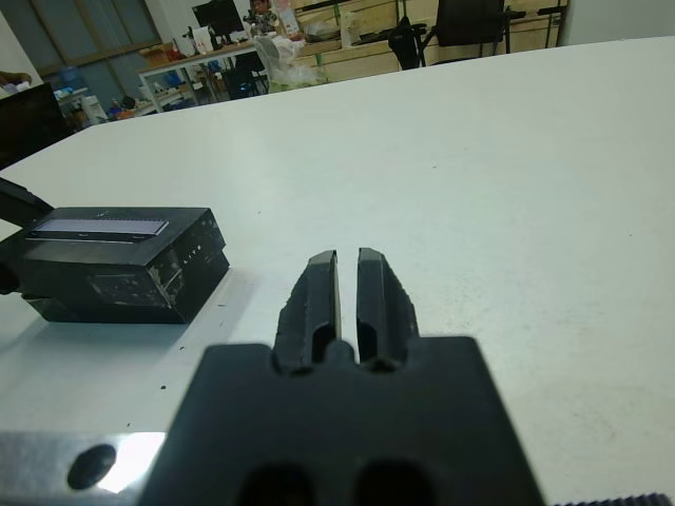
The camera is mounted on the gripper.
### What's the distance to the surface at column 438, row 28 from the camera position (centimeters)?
approx. 194.3 cm

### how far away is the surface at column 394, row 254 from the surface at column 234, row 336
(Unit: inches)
approx. 3.8 in

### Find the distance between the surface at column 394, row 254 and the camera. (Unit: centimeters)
approx. 17.8 cm

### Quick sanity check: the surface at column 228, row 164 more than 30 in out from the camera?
no

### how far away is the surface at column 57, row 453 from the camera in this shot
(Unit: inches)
approx. 4.7 in

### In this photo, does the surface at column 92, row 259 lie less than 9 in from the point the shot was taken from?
yes

